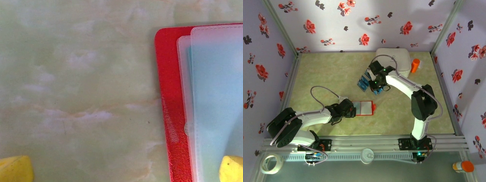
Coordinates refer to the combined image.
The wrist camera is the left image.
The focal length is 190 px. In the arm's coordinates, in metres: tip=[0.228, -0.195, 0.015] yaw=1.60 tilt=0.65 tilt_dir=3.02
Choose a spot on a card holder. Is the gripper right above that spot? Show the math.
Card holder: at (168, 123)
Going straight down, the gripper lands at: (123, 152)
Gap right in the image: about 0.023 m
Gap up in the image: about 0.015 m
Image right, in the arm's axes = (cos(yaw), sin(yaw)) = (cos(1.60), sin(1.60)) = (-0.029, 1.000)
Image up, in the arm's axes = (-sin(yaw), cos(yaw)) = (-1.000, -0.029)
Move = gap right * image right + gap up * image up = 0.023 * (-0.029, 1.000) + 0.015 * (-1.000, -0.029) = (-0.016, 0.023) m
New position = tip + move = (0.228, -0.195) + (-0.016, 0.023) = (0.212, -0.172) m
Length of the move = sqrt((-0.016)^2 + 0.023^2) = 0.028 m
Lined up (within 0.02 m)? 0.028 >= 0.02, so no
